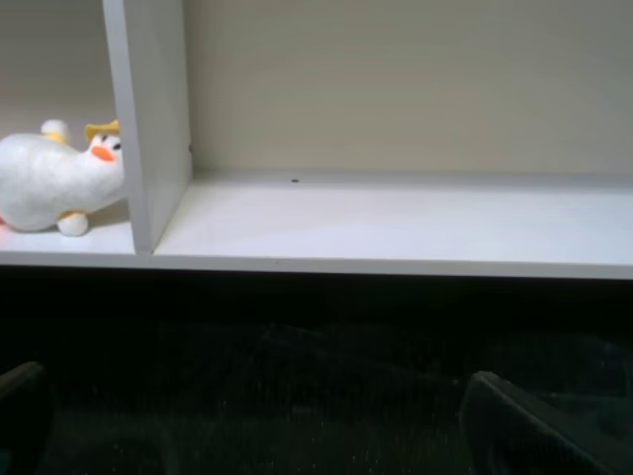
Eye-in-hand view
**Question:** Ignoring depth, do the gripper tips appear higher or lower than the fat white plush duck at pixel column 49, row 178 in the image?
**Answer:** lower

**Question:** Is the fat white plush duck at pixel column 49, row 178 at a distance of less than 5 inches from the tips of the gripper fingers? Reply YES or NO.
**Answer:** NO

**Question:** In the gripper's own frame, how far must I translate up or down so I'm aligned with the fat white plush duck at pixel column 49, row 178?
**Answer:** 1.5 inches down

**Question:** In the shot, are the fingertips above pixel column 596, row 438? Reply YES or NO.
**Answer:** YES

